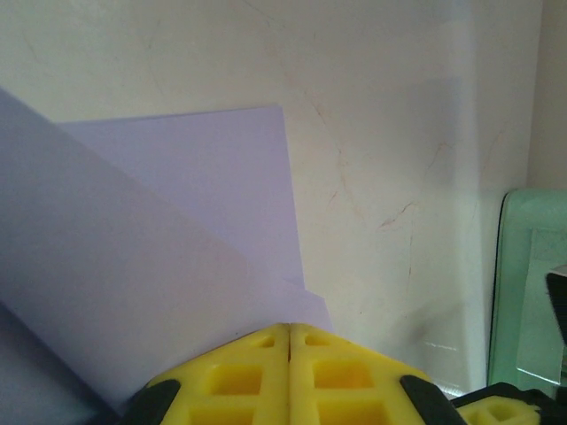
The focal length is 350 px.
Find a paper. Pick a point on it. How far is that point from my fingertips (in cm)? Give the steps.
Where the fingertips would meet: at (289, 341), depth ≈ 9.4 cm
Paper: at (117, 278), depth ≈ 6.4 cm
Ahead = object depth - fingertip depth = 6.4 - 9.4 = -3.0 cm
Right of the fingertips ≈ -3.3 cm
Down from the fingertips ≈ -2.2 cm
Total distance = √(ahead² + right² + down²) = √((-3.0)² + (-3.3)² + (-2.2)²) = 5.0 cm
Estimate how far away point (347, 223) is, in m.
0.127
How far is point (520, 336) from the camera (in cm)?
34.4
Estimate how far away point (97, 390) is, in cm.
6.3
